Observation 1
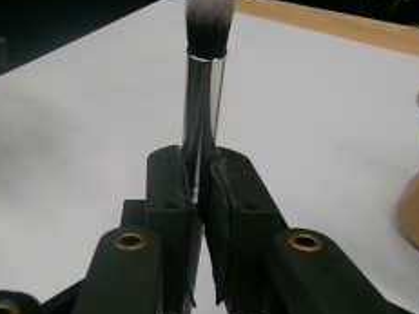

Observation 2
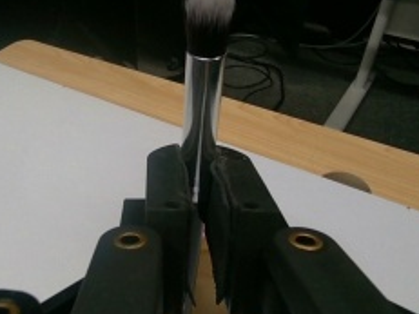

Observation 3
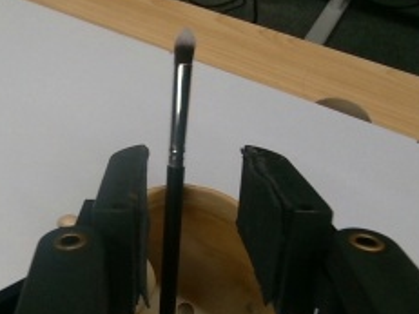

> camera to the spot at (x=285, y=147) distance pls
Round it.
around 11 inches
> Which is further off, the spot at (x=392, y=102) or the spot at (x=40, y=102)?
the spot at (x=392, y=102)
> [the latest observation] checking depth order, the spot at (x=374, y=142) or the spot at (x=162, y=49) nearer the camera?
the spot at (x=374, y=142)
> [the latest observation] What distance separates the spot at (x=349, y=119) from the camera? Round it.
around 12 inches
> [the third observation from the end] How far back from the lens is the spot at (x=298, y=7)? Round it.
around 23 inches
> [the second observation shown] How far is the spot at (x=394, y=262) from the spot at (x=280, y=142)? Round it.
around 7 inches
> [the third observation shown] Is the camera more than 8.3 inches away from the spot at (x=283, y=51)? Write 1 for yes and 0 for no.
1
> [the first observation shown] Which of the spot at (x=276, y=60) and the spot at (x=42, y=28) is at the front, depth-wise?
the spot at (x=276, y=60)
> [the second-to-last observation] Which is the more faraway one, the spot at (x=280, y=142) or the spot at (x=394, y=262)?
the spot at (x=280, y=142)
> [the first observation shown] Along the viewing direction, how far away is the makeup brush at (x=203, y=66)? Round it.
around 3 inches
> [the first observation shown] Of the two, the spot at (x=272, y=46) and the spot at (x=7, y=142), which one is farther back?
the spot at (x=272, y=46)
